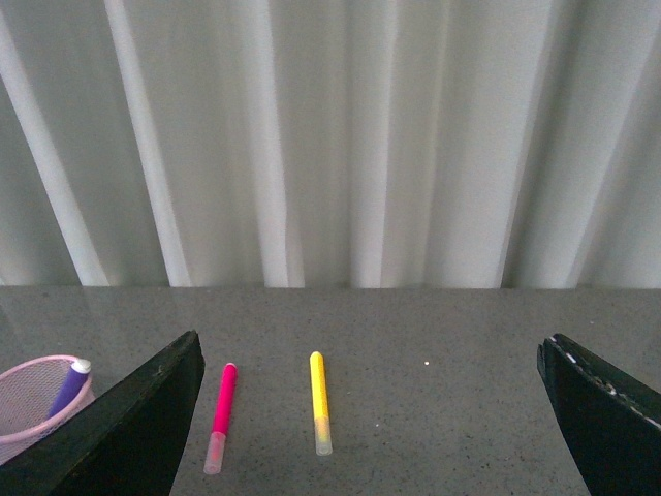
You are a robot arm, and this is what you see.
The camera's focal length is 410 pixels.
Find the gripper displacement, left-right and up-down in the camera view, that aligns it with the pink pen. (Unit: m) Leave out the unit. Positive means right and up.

[-0.122, -0.290]

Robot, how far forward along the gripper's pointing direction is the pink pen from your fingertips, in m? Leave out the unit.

0.217

